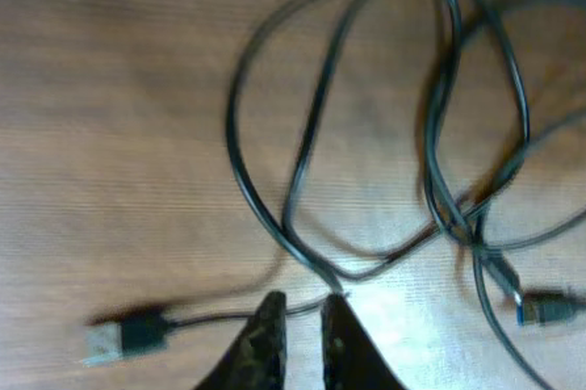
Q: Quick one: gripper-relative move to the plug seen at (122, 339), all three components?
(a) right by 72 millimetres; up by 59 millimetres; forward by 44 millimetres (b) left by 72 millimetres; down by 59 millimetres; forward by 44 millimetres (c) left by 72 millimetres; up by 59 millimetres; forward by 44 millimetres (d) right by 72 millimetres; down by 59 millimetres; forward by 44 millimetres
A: (b) left by 72 millimetres; down by 59 millimetres; forward by 44 millimetres
